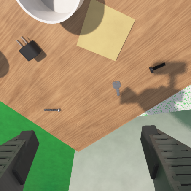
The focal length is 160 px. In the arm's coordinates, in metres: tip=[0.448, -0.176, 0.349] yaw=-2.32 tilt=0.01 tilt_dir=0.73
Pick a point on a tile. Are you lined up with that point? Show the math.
Tile: at (104, 30)
Spot straight below the gripper: (97, 33)
Offset right in the image: about 0.015 m
Offset up in the image: about 0.004 m
Image right, in the arm's axes = (cos(yaw), sin(yaw)) = (cos(-2.32), sin(-2.32)) = (-0.681, -0.732)
Image up, in the arm's axes = (-sin(yaw), cos(yaw)) = (0.732, -0.681)
Move = offset right * image right + offset up * image up = 0.015 * (-0.681, -0.732) + 0.004 * (0.732, -0.681) = (-0.007, -0.014) m
Goal = tip + move = (0.448, -0.176) + (-0.007, -0.014) = (0.441, -0.190) m
Length of the move = sqrt((-0.007)^2 + (-0.014)^2) = 0.016 m
Lined up (within 0.02 m)? 0.016 < 0.02, so yes
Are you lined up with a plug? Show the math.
Plug: at (29, 49)
Spot straight below the gripper: (97, 33)
Offset right in the image: about -0.129 m
Offset up in the image: about -0.019 m
Image right, in the arm's axes = (cos(yaw), sin(yaw)) = (cos(-2.32), sin(-2.32)) = (-0.681, -0.732)
Image up, in the arm's axes = (-sin(yaw), cos(yaw)) = (0.732, -0.681)
Move = offset right * image right + offset up * image up = -0.129 * (-0.681, -0.732) + (-0.019) * (0.732, -0.681) = (0.074, 0.107) m
Goal = tip + move = (0.448, -0.176) + (0.074, 0.107) = (0.522, -0.069) m
Length of the move = sqrt(0.074^2 + 0.107^2) = 0.130 m
Lined up (within 0.02 m)? 0.130 >= 0.02, so no
